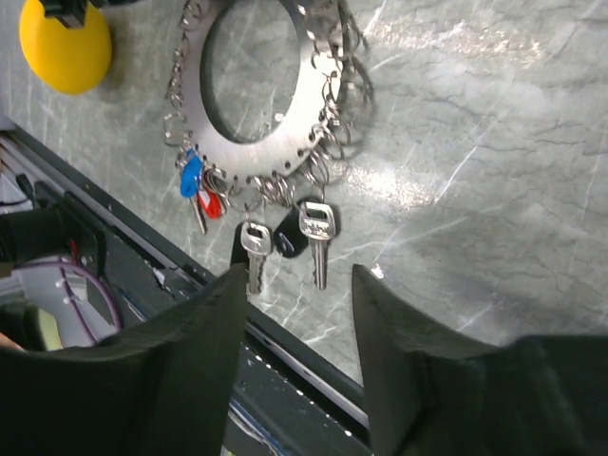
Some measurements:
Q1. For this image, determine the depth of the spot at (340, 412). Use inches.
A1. 9 in

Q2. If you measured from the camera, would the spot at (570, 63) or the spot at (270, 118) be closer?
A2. the spot at (570, 63)

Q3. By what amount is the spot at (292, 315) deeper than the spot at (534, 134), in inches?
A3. 4 in

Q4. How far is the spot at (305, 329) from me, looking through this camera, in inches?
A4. 10 in

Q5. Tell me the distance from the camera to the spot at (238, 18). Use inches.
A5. 9 in

